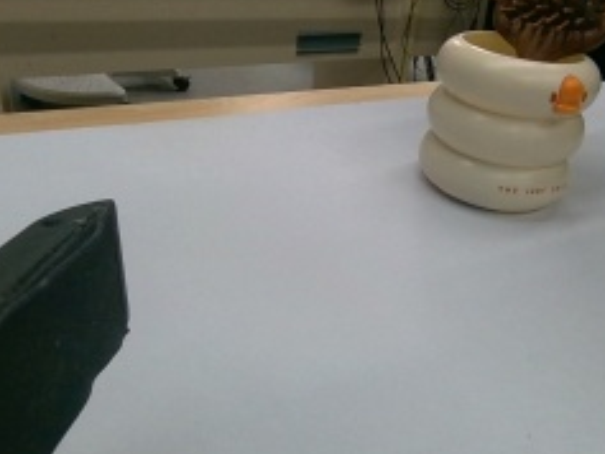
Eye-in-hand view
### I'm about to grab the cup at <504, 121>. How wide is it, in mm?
Roughly 99 mm.

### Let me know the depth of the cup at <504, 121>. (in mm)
Roughly 332 mm.

